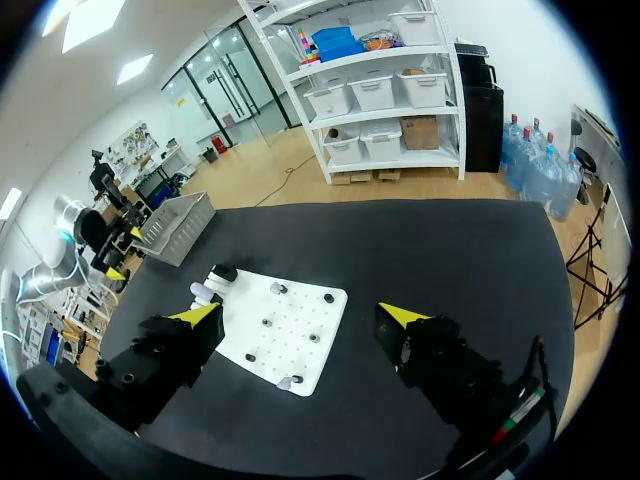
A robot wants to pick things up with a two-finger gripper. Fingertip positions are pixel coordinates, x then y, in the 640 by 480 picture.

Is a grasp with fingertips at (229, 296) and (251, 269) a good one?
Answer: No

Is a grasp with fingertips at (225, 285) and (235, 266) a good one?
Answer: Yes

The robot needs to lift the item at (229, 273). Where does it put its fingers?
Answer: [[217, 287], [236, 262]]

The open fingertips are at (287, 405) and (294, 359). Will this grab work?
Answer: Yes

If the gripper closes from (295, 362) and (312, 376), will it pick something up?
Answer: No

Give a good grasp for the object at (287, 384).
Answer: [[283, 374], [305, 390]]

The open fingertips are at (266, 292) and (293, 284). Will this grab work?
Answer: Yes

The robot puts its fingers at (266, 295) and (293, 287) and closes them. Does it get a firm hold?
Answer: Yes

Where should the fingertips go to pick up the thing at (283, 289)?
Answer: [[275, 304], [283, 276]]

